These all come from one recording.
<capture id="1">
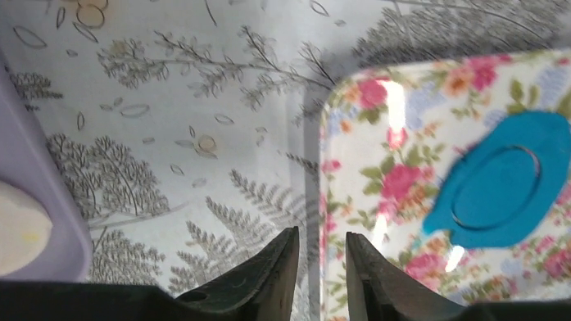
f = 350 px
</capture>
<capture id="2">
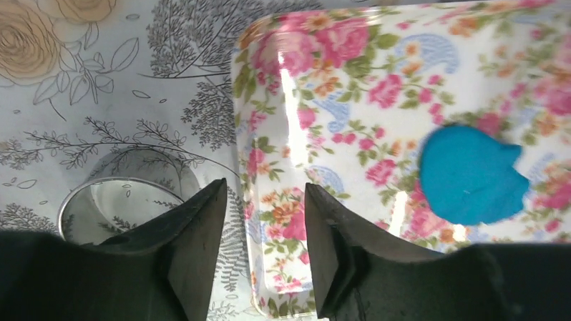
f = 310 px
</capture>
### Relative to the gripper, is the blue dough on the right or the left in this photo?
right

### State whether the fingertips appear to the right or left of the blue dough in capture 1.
left

